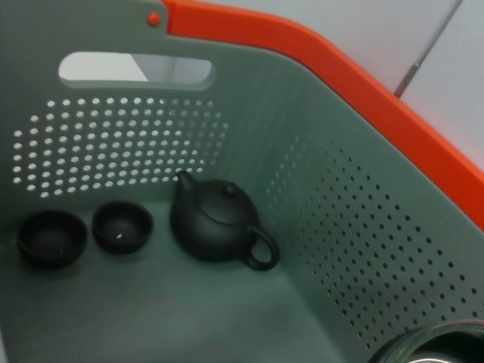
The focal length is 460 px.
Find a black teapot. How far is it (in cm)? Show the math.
Pixel: (219, 224)
Opposite edges: (170, 210), (263, 229)
Apparent span = sqrt((263 - 170)**2 + (229 - 210)**2) = 95 px
Real span ~ 8.5 cm
Distance = focal length * real span / apparent span = 460 * 8.5 / 95 = 41.2 cm
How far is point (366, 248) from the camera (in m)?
0.361
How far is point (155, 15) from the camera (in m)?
0.298
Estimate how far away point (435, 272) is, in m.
0.315
